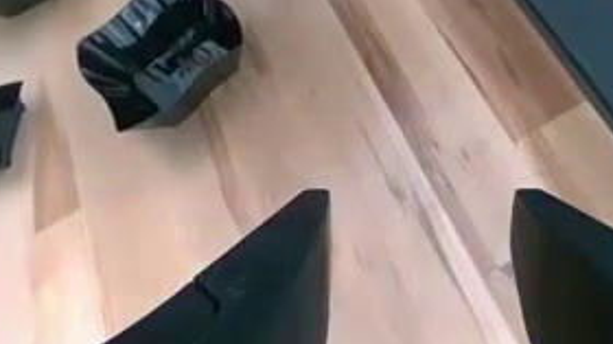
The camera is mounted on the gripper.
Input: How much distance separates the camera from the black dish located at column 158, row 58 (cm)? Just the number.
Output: 42.6
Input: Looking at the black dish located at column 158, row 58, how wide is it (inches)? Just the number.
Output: 3.4
